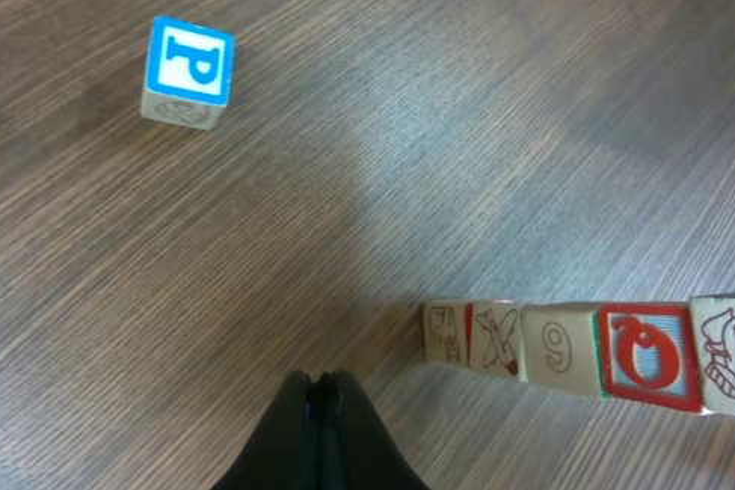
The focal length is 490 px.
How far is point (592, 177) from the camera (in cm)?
30.5
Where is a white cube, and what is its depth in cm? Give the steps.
Position in the image: (187, 85)
Edges: (179, 123), (197, 25)
Apparent size = sqrt((197 - 179)^2 + (123 - 25)^2) = 100 px
True size: about 3.8 cm
Distance from the camera = focal length * true size / apparent size = 490 * 3.8 / 100 = 18.6 cm
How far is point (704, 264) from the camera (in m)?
0.34
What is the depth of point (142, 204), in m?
0.20
